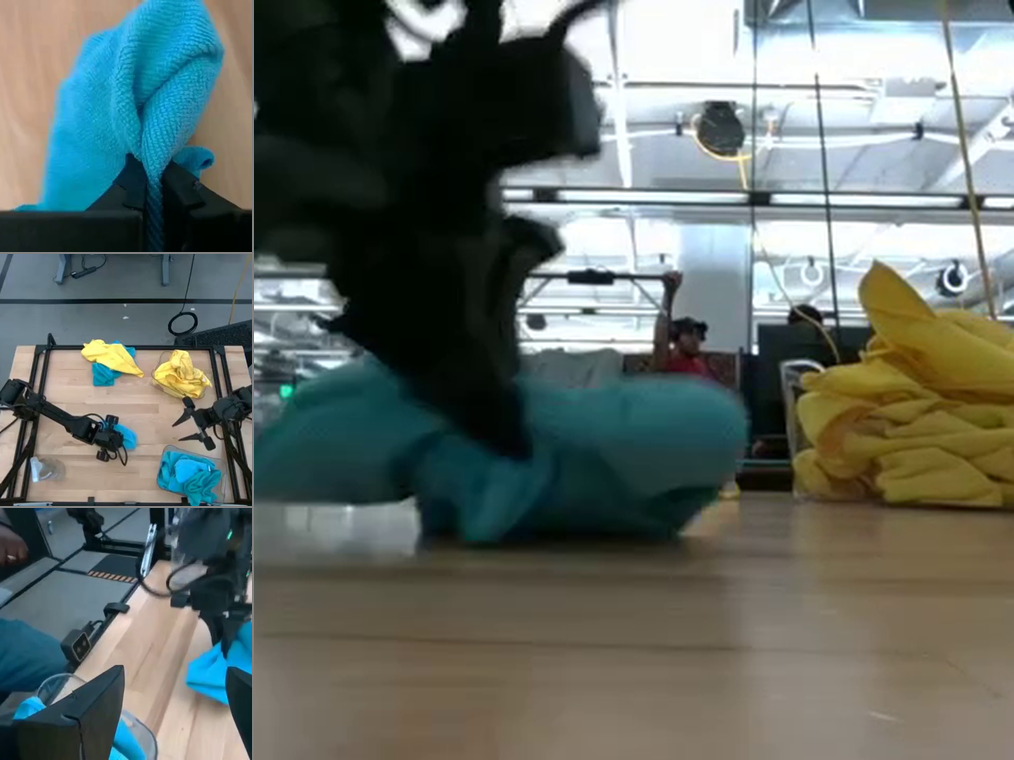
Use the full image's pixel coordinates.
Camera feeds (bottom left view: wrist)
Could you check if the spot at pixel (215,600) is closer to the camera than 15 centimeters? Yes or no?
no

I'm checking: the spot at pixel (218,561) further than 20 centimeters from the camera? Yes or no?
yes

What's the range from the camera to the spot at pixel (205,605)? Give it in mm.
roughly 293 millimeters

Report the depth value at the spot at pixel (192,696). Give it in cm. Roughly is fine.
roughly 36 centimeters

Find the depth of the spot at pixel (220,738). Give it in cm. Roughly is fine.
roughly 31 centimeters

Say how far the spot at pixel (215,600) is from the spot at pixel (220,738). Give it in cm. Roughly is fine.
roughly 19 centimeters

